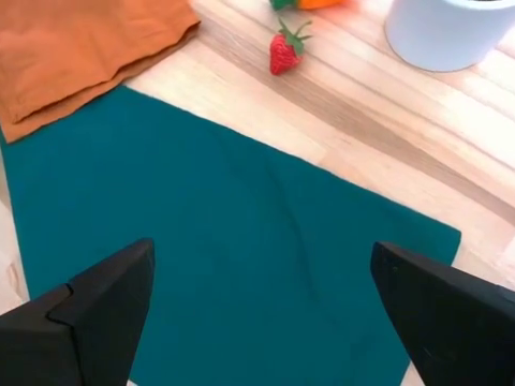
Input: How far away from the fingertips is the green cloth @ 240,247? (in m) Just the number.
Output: 0.184
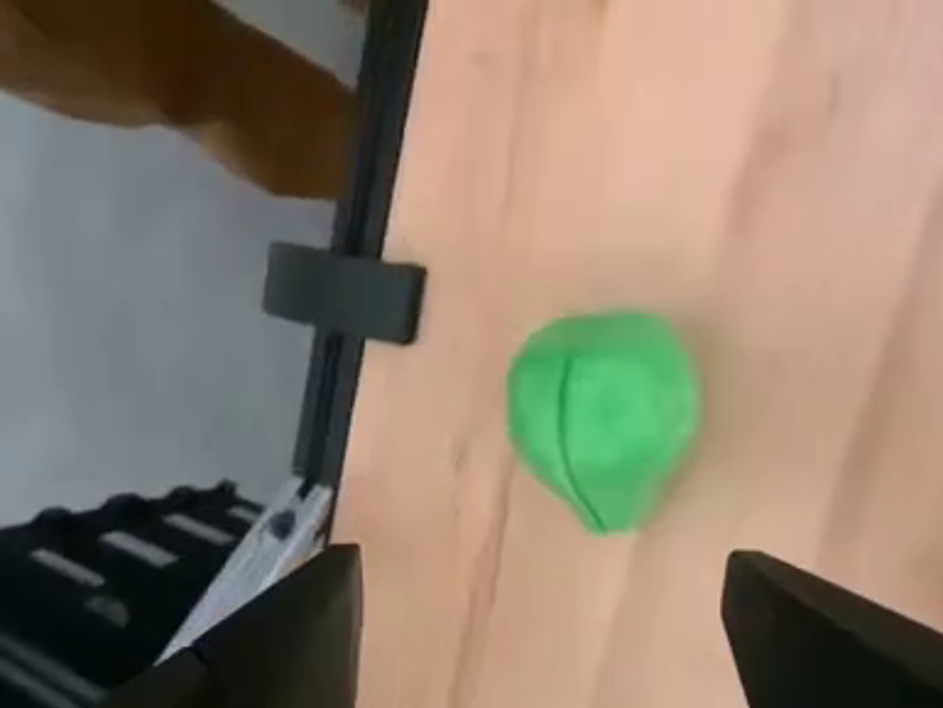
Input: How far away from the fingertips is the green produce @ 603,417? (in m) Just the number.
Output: 0.086
